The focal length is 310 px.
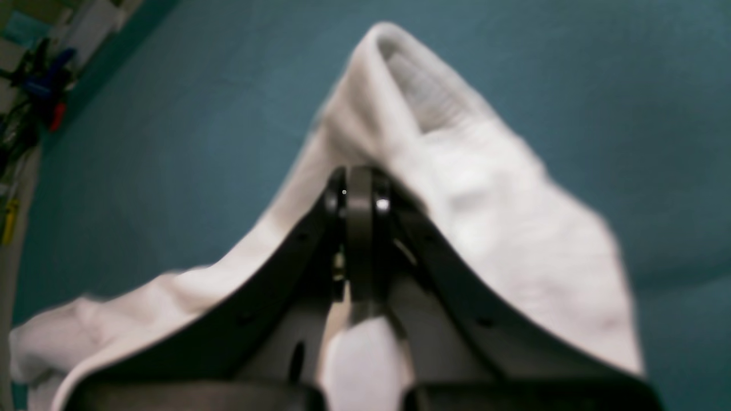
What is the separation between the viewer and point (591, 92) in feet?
0.423

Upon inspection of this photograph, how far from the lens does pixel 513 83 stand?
0.492 ft

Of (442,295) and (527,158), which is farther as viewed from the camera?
(527,158)

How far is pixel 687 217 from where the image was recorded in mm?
102

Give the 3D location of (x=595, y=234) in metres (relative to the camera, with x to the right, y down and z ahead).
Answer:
(0.085, 0.011, 0.115)

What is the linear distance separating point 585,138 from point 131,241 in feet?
1.231

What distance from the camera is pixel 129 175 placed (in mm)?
360

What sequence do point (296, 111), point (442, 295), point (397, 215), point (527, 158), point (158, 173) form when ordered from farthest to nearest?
point (158, 173)
point (296, 111)
point (527, 158)
point (397, 215)
point (442, 295)

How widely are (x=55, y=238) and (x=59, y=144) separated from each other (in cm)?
24.3

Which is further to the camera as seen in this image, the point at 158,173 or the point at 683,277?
the point at 158,173

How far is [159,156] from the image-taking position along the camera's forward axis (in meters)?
0.336

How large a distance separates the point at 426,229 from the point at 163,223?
28.6 cm

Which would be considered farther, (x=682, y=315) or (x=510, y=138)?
(x=510, y=138)

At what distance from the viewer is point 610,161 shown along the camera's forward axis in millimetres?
118

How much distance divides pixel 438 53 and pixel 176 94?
1.055 feet

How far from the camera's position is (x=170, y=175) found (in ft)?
1.010

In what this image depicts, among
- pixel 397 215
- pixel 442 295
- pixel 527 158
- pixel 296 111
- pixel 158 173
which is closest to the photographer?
pixel 442 295

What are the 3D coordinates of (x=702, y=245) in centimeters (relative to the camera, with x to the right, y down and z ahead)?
(10.8, 1.3, 9.9)

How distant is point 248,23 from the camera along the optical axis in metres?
0.325

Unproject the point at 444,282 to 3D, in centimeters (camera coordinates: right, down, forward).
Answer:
(1.7, 1.6, 6.7)

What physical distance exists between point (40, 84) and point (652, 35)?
2.849ft

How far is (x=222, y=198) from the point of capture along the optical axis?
0.250m
